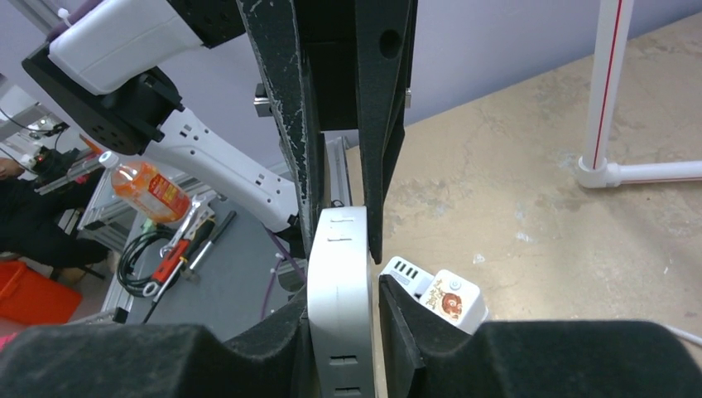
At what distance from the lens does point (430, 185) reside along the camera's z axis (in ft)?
2.070

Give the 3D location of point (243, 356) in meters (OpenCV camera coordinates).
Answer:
(-0.014, 0.019, 0.045)

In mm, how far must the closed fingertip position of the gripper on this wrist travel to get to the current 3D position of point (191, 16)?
216

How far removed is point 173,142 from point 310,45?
1.054 ft

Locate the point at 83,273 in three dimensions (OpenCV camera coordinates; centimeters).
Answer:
(-167.6, 42.2, 217.1)

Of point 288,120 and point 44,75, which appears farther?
point 44,75

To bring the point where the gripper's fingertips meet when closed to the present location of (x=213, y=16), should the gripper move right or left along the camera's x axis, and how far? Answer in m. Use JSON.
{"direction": "left", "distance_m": 0.096}

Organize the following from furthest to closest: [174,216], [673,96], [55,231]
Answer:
[55,231] → [174,216] → [673,96]

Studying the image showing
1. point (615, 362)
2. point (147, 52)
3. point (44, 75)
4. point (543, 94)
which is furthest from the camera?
point (543, 94)

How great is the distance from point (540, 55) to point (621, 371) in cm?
79.6

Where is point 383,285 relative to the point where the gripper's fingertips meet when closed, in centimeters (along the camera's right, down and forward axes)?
(1.1, 0.1, -2.7)

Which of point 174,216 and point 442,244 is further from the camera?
point 174,216

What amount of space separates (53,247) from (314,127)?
7.519ft

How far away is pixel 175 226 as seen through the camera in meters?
0.805

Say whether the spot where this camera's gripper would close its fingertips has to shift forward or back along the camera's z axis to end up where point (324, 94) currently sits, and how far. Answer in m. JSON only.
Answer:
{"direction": "forward", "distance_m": 0.020}

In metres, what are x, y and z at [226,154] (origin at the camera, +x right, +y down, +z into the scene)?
(-0.164, -0.062, 0.448)

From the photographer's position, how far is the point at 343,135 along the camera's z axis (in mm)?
790

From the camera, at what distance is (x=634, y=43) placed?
2.080 feet

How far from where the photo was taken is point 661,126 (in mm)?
525

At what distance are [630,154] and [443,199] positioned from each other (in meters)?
0.276

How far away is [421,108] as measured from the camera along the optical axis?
0.753 metres

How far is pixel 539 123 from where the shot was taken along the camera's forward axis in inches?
24.16

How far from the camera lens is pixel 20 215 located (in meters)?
1.706

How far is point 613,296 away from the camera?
0.426 metres

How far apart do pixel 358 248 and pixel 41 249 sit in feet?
7.627

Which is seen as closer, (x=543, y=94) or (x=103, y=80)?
(x=103, y=80)
